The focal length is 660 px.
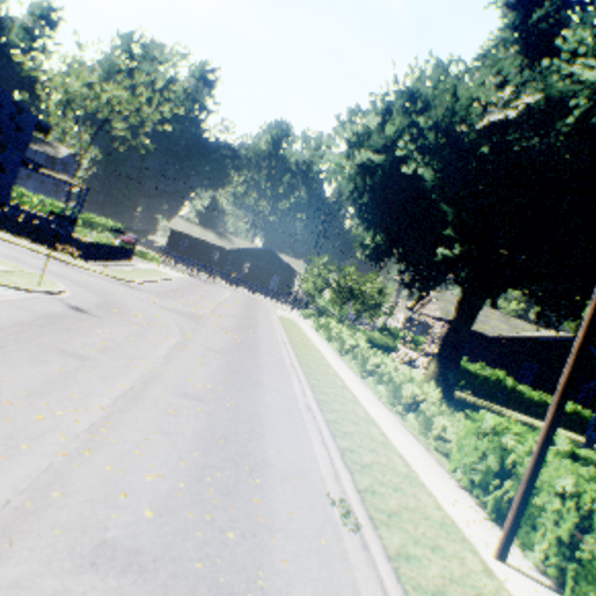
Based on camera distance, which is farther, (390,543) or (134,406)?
(134,406)

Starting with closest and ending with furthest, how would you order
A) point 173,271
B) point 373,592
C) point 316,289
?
point 373,592 → point 173,271 → point 316,289

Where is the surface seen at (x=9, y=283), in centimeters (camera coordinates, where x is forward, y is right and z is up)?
(2000, -879, 41)

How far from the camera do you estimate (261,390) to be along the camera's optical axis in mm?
18316

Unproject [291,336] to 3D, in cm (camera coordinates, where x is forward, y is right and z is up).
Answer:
(3843, -35, -233)

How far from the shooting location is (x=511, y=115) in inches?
1006

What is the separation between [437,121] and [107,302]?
602 inches

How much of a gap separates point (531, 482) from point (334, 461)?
4.11 metres

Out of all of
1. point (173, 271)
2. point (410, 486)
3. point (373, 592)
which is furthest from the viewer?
point (173, 271)

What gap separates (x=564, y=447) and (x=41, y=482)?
1231cm

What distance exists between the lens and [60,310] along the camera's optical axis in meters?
19.1

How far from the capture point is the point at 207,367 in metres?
18.7

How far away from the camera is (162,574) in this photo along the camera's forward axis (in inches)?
252

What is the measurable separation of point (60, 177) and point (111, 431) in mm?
43606

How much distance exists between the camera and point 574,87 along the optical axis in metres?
25.0

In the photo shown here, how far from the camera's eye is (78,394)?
11.4 metres

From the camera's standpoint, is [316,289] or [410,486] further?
[316,289]

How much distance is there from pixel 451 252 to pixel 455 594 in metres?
24.9

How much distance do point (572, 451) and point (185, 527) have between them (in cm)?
1112

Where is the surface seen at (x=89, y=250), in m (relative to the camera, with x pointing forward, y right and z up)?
(38.64, -12.28, 2.72)

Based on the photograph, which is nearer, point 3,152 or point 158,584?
point 158,584

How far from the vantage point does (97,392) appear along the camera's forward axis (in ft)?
39.3

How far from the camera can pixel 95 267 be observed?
3656 centimetres
